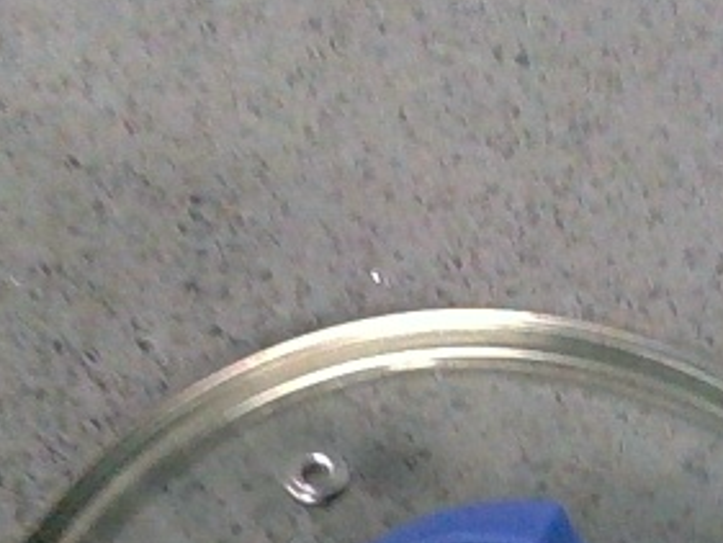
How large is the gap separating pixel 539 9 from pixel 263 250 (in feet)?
0.307

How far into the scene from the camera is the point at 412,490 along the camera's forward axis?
170mm

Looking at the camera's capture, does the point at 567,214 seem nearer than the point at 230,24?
Yes

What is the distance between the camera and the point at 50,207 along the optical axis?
209mm

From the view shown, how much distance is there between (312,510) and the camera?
168mm

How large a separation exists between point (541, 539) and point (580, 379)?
78 mm

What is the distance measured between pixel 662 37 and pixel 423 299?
0.306ft

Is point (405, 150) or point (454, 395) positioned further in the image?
point (405, 150)

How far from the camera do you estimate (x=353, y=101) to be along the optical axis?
22.8cm

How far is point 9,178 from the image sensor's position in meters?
0.214

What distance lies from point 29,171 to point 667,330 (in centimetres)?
13.1

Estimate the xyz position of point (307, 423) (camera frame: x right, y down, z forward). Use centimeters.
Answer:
(-0.9, 2.7, 17.8)

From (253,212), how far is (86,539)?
7.6cm

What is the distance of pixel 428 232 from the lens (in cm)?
20.6

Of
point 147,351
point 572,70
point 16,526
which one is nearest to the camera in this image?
point 16,526

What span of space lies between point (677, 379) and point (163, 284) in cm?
9.7

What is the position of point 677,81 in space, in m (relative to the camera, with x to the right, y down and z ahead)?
(0.070, -0.041, 0.233)

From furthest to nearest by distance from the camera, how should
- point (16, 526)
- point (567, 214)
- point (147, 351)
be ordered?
point (567, 214), point (147, 351), point (16, 526)

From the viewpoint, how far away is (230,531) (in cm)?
16.5

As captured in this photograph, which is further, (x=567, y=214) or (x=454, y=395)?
(x=567, y=214)

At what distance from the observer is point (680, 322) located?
0.635 feet

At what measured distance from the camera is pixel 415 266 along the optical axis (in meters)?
0.201

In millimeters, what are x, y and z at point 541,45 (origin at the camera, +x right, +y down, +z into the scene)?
(41, -50, 240)
